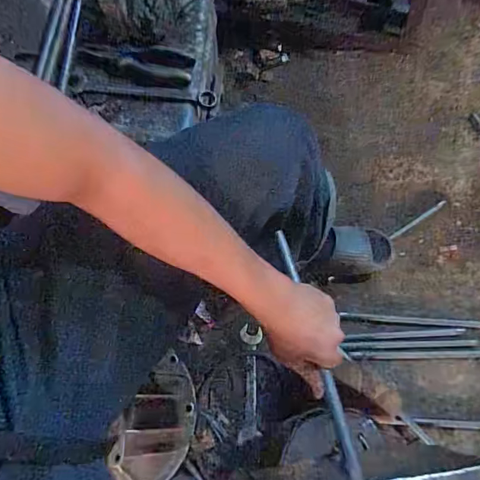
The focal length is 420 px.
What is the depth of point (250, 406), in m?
0.835
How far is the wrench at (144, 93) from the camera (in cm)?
60.8
